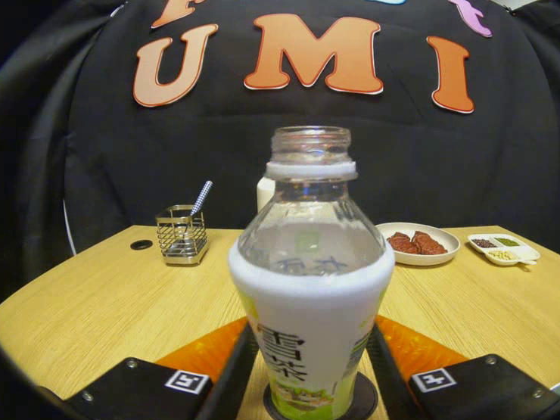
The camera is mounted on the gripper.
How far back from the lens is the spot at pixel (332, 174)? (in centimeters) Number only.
8.0
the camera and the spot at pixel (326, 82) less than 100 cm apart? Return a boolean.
True
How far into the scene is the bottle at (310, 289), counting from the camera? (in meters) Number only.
0.068
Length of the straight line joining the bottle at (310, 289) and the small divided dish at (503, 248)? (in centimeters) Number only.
51.8
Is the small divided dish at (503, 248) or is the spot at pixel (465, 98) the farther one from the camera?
spot at pixel (465, 98)
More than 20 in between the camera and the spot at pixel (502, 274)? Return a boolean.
False
